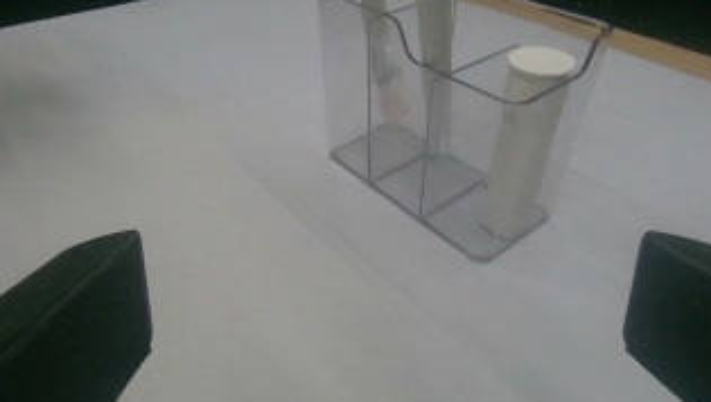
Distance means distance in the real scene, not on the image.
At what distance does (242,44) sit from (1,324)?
437mm

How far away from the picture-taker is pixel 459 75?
0.224 m

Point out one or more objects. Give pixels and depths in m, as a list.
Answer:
- blue-tipped pen [436, 39]: 0.194 m
- thick white stick [529, 136]: 0.202 m

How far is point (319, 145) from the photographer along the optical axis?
0.322 metres

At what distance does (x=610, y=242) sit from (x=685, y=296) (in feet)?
0.628

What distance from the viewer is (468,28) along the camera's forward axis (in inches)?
10.10

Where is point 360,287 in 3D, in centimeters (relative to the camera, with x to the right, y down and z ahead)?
(0.2, 4.1, 22.8)

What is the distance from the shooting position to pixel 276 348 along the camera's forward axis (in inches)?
7.95

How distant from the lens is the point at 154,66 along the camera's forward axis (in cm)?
42.2

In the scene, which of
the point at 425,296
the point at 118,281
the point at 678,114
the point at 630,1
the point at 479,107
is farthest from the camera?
the point at 630,1

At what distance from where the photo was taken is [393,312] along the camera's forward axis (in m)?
0.217

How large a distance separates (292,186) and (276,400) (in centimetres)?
13.5

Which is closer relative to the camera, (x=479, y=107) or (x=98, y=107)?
(x=479, y=107)

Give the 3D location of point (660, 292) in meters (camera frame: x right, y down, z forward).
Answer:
(0.049, 0.015, 0.080)

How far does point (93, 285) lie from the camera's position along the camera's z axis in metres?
0.069

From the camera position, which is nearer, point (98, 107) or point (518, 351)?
point (518, 351)

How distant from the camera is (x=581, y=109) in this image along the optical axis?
8.51 inches
